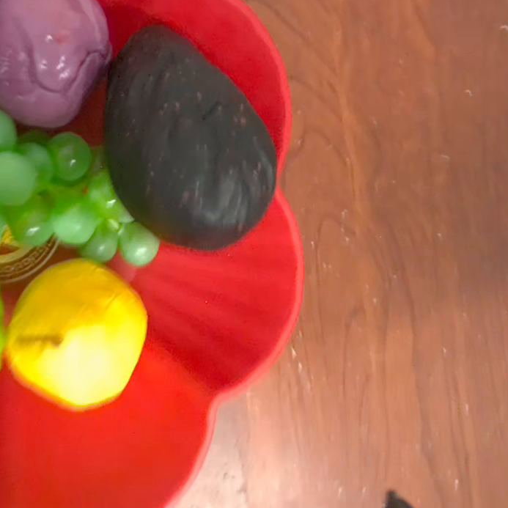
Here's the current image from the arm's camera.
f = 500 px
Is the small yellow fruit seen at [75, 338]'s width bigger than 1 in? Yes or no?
yes

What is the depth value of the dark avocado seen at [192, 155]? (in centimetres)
16.4 cm

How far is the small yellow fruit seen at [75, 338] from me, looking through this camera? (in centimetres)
18.4 cm

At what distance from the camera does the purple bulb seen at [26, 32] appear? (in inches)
6.7 in

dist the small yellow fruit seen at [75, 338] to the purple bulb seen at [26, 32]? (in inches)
4.0 in

